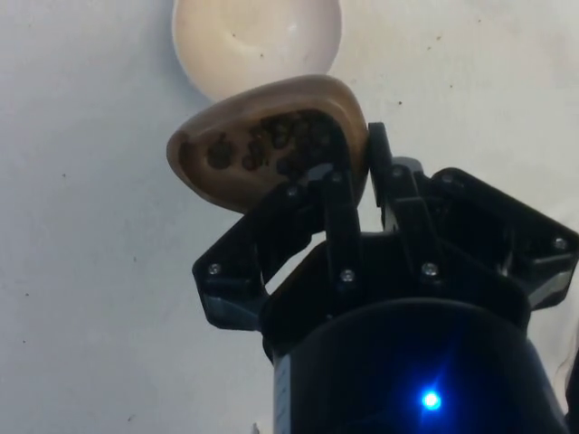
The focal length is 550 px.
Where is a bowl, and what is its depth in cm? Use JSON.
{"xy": [236, 45], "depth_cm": 43.7}
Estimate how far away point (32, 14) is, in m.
0.412
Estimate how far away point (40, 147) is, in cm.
47.2
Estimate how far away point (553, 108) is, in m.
0.506
